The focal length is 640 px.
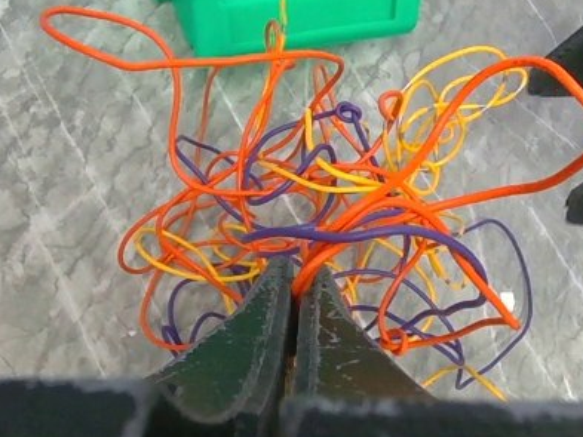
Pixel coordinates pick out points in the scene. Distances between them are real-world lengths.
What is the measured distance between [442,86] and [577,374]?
170 mm

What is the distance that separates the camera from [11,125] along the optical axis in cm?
27.3

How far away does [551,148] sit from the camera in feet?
1.209

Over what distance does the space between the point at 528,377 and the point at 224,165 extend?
0.180m

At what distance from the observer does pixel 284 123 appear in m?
0.316

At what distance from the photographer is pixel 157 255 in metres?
0.274

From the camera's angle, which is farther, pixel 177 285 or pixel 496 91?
pixel 496 91

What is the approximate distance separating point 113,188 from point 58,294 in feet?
0.163

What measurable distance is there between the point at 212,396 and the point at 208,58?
0.224 m

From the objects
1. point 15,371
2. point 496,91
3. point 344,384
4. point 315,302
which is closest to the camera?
point 344,384

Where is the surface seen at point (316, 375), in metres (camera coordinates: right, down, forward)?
(0.003, 0.020, 0.083)

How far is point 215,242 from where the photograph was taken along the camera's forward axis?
0.273m

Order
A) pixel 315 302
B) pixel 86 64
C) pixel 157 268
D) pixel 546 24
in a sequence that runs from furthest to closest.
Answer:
pixel 546 24 → pixel 86 64 → pixel 157 268 → pixel 315 302

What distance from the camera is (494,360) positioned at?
307 mm

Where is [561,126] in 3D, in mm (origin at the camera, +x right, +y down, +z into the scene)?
(165, -56, 379)

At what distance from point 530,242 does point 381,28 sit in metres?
0.139

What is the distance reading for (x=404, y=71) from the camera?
0.353 m

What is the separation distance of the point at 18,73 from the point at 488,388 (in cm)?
25.7

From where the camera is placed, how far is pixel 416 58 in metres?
0.359

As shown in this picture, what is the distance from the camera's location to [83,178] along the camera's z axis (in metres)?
0.276

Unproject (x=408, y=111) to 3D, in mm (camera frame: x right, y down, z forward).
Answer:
(64, -58, 343)

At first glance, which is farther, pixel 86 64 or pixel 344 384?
pixel 86 64
